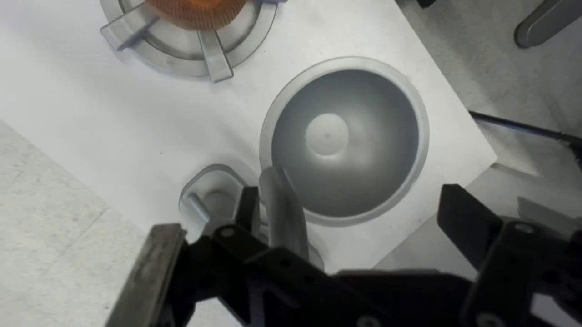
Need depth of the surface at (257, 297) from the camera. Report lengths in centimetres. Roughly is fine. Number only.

10

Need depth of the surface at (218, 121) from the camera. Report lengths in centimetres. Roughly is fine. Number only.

31

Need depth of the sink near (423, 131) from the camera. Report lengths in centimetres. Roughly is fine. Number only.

33

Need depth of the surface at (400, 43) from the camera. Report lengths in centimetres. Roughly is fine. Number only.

31

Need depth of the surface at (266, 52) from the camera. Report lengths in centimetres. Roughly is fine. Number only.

30

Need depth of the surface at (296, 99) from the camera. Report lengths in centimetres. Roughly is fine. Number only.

31

